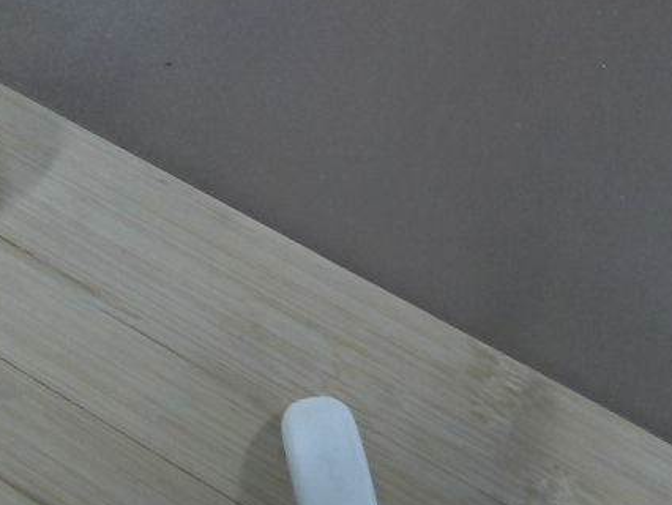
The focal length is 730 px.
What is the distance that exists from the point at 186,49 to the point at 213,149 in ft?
0.124

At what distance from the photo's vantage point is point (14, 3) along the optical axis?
0.242m

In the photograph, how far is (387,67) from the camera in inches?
9.31

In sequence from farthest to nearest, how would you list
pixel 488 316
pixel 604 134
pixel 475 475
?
pixel 604 134, pixel 488 316, pixel 475 475

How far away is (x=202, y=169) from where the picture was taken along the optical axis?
0.220 meters

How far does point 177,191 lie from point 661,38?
0.547 feet

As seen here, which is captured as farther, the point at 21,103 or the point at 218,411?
the point at 21,103

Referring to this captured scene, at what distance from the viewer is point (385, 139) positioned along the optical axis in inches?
8.91

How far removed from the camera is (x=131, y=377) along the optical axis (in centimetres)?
18.0

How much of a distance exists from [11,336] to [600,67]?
0.194 m

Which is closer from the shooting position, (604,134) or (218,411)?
(218,411)

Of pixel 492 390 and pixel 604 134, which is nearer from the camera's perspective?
pixel 492 390

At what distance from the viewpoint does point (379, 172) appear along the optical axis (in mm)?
222

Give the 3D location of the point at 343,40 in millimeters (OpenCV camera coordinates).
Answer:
(2, -69, 240)

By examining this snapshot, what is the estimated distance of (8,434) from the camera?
174 millimetres

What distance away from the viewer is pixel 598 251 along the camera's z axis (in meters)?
0.214

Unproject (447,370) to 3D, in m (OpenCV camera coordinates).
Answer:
(0.028, 0.030, 0.184)

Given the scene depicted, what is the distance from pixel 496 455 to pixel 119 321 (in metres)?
0.099

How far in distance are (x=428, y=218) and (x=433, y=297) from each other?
0.081ft

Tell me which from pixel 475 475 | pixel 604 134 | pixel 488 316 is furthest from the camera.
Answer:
pixel 604 134

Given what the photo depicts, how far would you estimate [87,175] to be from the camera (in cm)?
20.1

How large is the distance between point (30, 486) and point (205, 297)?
60 mm

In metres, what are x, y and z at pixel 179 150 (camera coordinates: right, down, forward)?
(-0.047, -0.031, 0.223)
